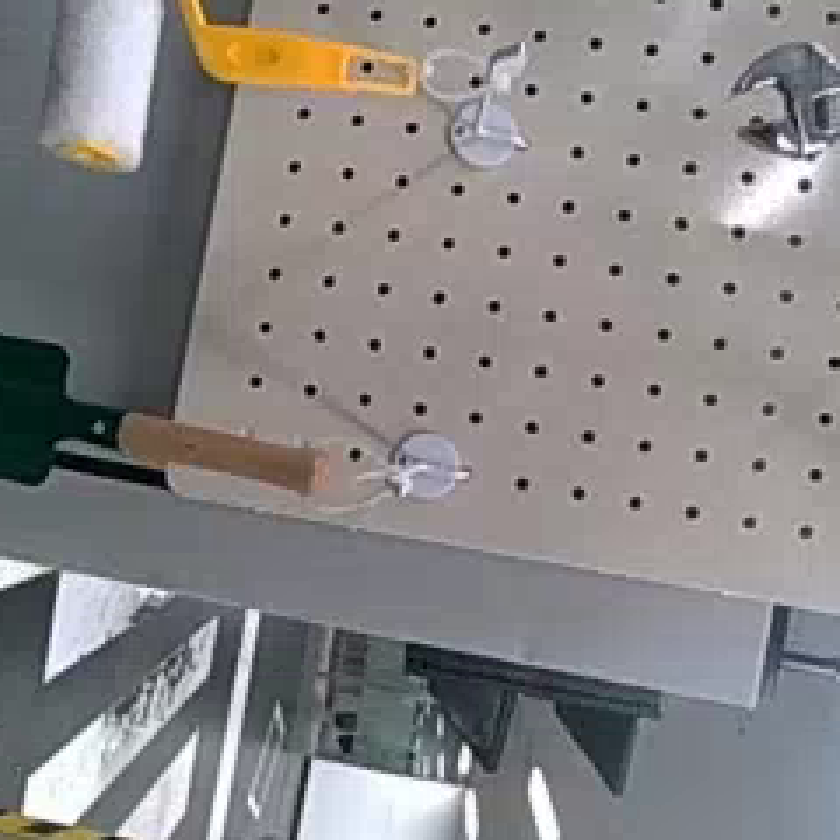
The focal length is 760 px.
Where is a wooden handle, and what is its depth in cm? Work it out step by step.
Position in the image: (162, 442)
Endpoints: (122, 435), (324, 476)
Apparent size = sqrt((324 - 122)^2 + (476 - 435)^2) = 206 px
Physical size: about 8.8 cm
Distance = focal length * physical size / apparent size = 760 * 8.8 / 206 = 32.5 cm
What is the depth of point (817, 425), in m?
0.378
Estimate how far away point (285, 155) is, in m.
0.401
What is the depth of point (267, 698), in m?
4.549
